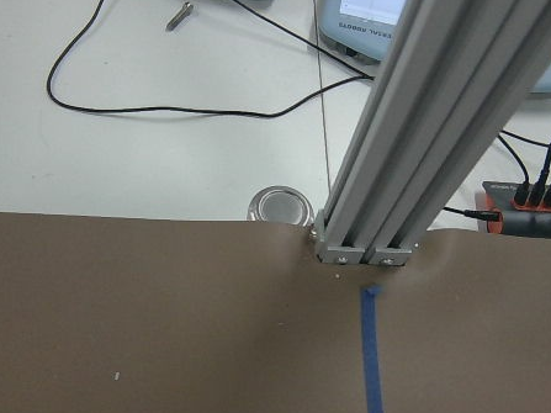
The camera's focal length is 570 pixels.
How far away from the viewer does pixel [78, 132] sit?

564 millimeters

Would you say pixel [488, 26] or pixel [340, 292] is farther from the camera?

pixel [340, 292]

What's the straight distance from pixel [488, 26] over to pixel [78, 132]?

438 millimeters

farther from camera: pixel [86, 4] or pixel [457, 398]?

pixel [86, 4]

what is distance of pixel [305, 52] to the camera

659 millimeters

the depth at pixel [255, 53]?

647 millimeters

